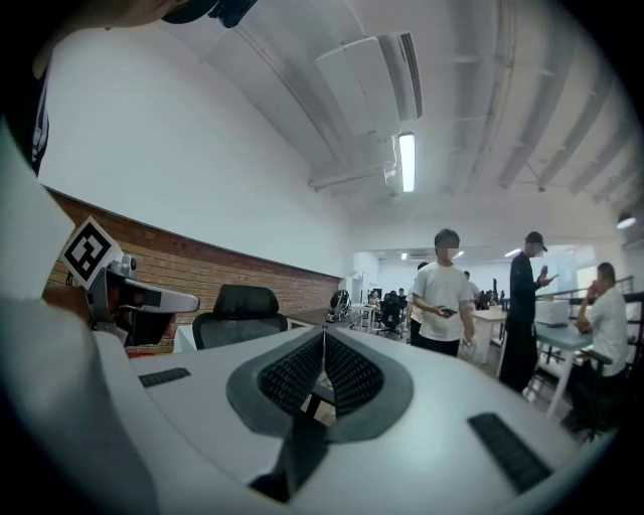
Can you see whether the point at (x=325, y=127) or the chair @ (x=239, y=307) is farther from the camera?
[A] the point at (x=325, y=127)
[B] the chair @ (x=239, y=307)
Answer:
[A] the point at (x=325, y=127)
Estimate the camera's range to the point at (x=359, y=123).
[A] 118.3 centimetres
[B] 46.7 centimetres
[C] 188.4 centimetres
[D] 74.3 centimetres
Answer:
[A] 118.3 centimetres
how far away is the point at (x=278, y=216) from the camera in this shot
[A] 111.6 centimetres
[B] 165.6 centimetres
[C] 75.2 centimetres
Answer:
[B] 165.6 centimetres
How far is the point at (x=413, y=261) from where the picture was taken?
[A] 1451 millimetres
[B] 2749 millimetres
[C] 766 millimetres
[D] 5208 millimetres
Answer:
[D] 5208 millimetres
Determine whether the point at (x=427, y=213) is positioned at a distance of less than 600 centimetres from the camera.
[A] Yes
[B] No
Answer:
[A] Yes
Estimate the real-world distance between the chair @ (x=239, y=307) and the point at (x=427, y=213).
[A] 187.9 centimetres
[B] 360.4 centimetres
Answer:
[B] 360.4 centimetres
